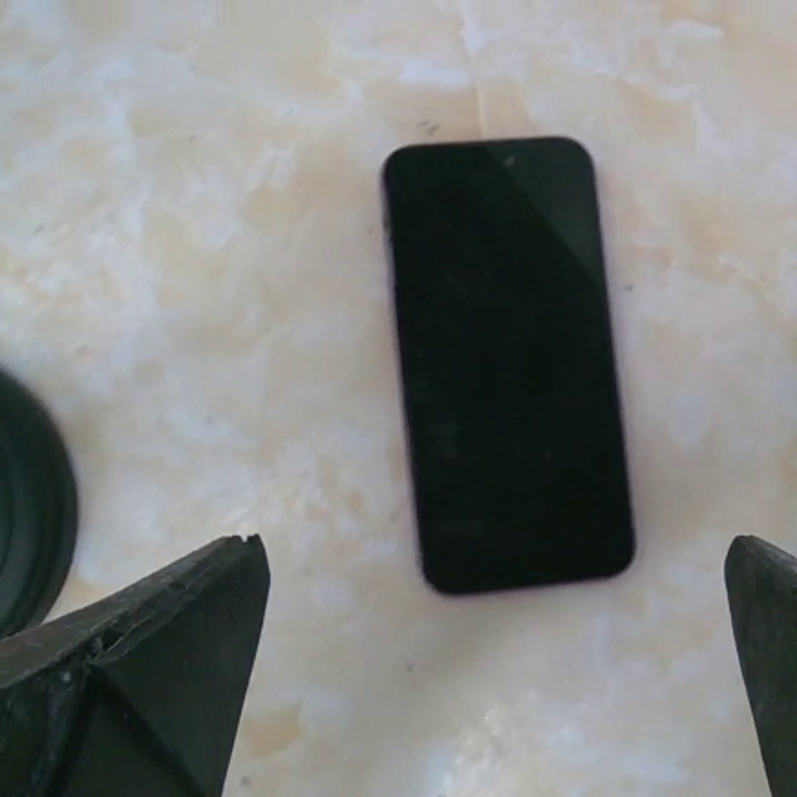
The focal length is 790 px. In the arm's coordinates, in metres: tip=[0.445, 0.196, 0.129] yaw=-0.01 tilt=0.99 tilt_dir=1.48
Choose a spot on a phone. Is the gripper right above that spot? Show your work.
Phone: at (512, 410)
Where the gripper would land: (452, 548)
Gap right in the picture ≈ 0.019 m
Gap up in the picture ≈ 0.044 m
Picture right, in the arm's axes = (cos(yaw), sin(yaw)) = (cos(-0.01), sin(-0.01)) = (1.000, -0.010)
Picture up, in the arm's axes = (-sin(yaw), cos(yaw)) = (0.010, 1.000)
Move = gap right × picture right + gap up × picture up = 0.019 × (1.000, -0.010) + 0.044 × (0.010, 1.000) = (0.019, 0.044) m
Target = tip + move = (0.445, 0.196) + (0.019, 0.044) = (0.464, 0.240) m
Distance to move = √(0.019² + 0.044²) = 0.048 m
Lined up (within 0.02 m)? 0.048 ≥ 0.02, so no
